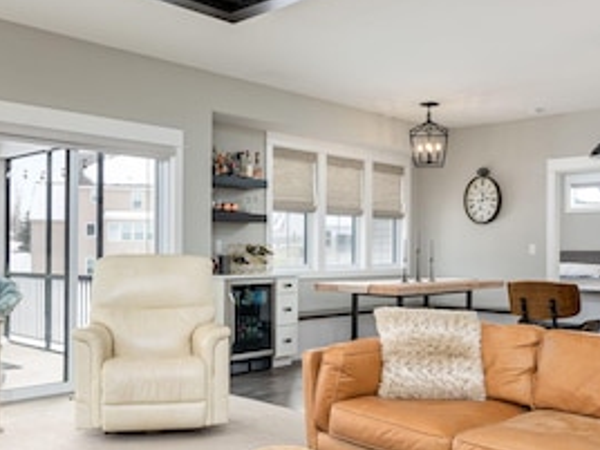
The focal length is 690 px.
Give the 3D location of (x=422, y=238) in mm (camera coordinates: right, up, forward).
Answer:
(1546, -181, 8812)

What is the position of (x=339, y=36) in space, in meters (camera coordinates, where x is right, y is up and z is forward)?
(0.28, 1.36, 5.09)

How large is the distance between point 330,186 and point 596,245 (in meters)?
2.92

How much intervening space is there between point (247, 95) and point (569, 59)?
276 centimetres

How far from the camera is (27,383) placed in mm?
5044

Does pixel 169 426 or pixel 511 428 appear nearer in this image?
pixel 511 428

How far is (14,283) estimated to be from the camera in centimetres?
488

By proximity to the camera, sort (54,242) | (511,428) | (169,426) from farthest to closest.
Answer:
1. (54,242)
2. (169,426)
3. (511,428)

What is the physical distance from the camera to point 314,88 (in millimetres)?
6703

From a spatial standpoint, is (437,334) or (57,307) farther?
(57,307)

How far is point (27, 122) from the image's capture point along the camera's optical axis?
4806 mm

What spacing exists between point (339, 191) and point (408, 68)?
212 cm

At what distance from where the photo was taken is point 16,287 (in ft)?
15.9

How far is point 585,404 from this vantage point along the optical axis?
2.92 meters

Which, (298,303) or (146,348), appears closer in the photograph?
(146,348)

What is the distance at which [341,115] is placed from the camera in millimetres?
7456

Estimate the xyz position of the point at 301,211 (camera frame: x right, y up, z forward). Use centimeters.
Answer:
(1, 14, 742)

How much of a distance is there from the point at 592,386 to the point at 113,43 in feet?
13.4

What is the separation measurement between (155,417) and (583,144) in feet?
18.5

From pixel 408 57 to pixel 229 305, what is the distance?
2595 millimetres

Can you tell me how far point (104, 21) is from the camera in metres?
4.75

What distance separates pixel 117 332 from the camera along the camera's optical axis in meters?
4.29

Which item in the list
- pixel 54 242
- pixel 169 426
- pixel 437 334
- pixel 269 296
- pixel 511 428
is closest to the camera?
pixel 511 428
